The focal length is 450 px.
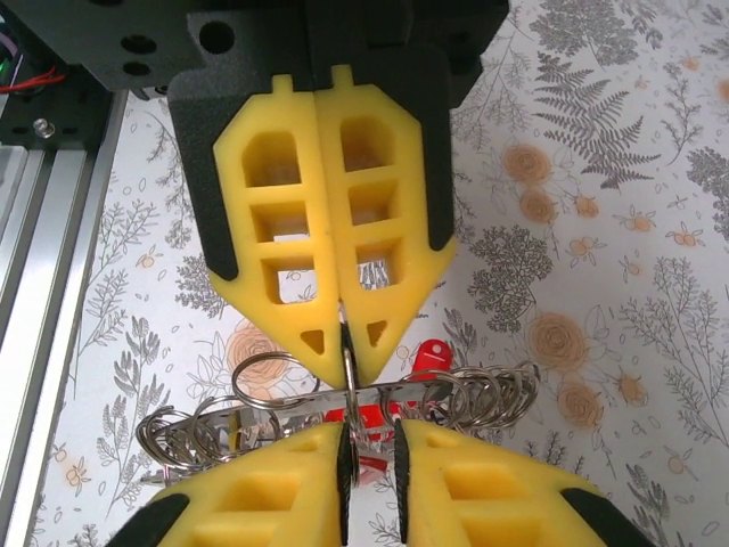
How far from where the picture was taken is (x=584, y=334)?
0.983ft

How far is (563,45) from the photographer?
1.391 ft

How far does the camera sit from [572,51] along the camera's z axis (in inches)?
16.58

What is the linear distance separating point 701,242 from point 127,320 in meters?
0.417

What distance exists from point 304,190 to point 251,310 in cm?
2.7

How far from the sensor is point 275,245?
0.088 metres

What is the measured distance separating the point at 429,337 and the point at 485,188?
0.429 feet

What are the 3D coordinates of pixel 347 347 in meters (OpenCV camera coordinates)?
(-0.004, 0.016, 0.098)

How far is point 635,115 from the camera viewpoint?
391 millimetres

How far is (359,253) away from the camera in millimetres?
95

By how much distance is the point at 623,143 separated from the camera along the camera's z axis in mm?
376

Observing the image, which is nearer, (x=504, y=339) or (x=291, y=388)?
(x=291, y=388)

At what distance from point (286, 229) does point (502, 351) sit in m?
0.226

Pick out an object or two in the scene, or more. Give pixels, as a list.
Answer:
- keyring (352, 393)

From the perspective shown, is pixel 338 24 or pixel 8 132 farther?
pixel 8 132

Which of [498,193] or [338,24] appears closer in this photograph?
[338,24]

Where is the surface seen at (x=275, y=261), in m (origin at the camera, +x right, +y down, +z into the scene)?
(-0.019, -0.002, 0.091)

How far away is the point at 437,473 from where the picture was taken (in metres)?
0.069
